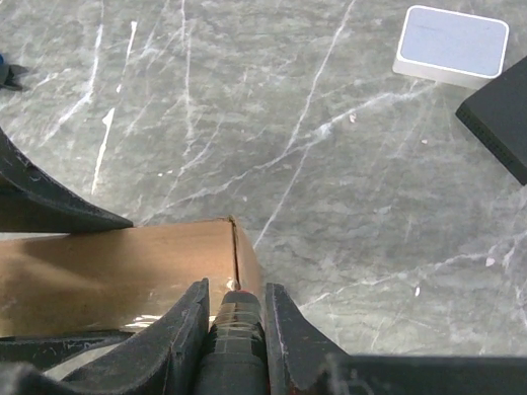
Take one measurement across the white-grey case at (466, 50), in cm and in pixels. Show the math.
True size ≈ 10.4 cm
Endpoints: (400, 38), (504, 57)
Size in pixels = √((504 − 400)² + (57 − 38)²) = 106 px
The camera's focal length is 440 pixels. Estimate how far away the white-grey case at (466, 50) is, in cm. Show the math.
Distance = focal length × true size ÷ size in pixels = 440 × 10.4 ÷ 106 = 43.2 cm
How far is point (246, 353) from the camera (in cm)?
10.8
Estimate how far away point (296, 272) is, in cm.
42.4
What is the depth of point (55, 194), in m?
0.21
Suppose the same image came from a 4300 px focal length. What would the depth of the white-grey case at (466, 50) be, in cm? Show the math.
Distance = focal length × true size ÷ size in pixels = 4300 × 10.4 ÷ 106 = 421.9 cm
